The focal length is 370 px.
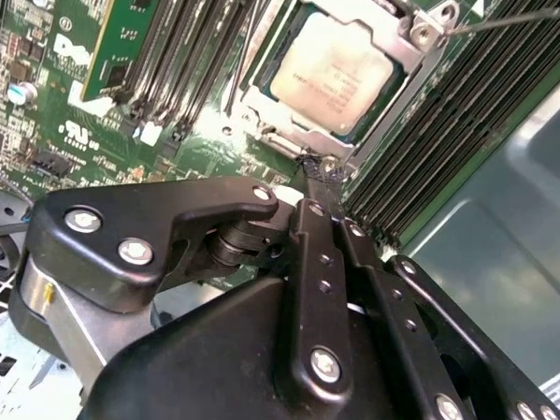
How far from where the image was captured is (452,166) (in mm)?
186

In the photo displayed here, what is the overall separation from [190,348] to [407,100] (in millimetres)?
150

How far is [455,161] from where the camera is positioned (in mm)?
184

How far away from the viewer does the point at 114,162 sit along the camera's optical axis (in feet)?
0.634

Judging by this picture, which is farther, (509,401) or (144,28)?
(144,28)

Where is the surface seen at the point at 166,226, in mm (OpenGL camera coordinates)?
(-25, -4, -81)

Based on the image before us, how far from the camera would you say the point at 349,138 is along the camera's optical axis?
17.6cm

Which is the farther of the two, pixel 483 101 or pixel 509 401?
pixel 483 101

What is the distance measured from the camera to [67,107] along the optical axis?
0.588 feet

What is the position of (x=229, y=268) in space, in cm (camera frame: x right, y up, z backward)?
(-1.5, -1.7, -11.0)

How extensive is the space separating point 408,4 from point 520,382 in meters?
0.139

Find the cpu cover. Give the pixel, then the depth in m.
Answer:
[265, 115], 0.171 m

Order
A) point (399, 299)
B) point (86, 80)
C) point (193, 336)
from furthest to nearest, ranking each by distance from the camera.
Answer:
point (86, 80), point (399, 299), point (193, 336)

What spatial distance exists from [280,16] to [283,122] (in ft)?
0.144

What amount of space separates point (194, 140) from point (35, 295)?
124 mm

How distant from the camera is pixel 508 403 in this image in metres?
0.079

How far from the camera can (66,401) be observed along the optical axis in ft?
0.532

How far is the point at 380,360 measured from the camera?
79 mm

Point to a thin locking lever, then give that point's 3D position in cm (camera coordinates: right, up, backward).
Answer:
(520, 20), at (7.7, 6.1, -11.8)
